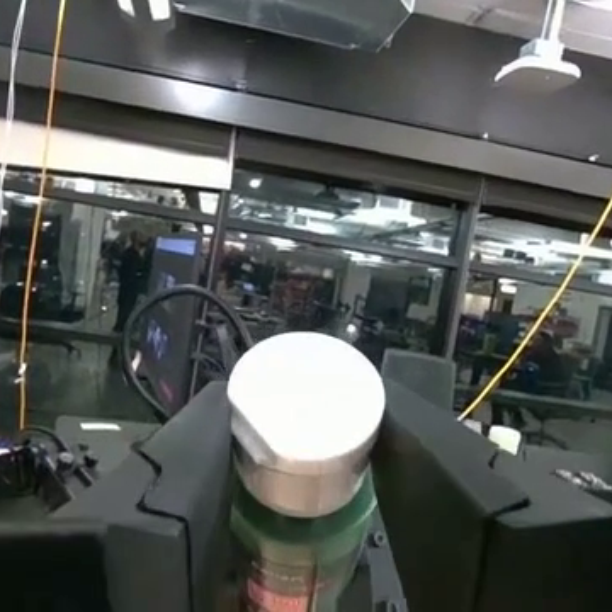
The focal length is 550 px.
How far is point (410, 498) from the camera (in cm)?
7.9
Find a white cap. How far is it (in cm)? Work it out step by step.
Pixel: (306, 400)
Edge pixels: (306, 332), (306, 517)
Span in pixels = 517 - 332 = 185 px
True span ≈ 3.3 cm
Depth = focal length × true span / span in pixels = 550 × 3.3 / 185 = 9.8 cm
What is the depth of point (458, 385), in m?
3.732
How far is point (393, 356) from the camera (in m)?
3.688
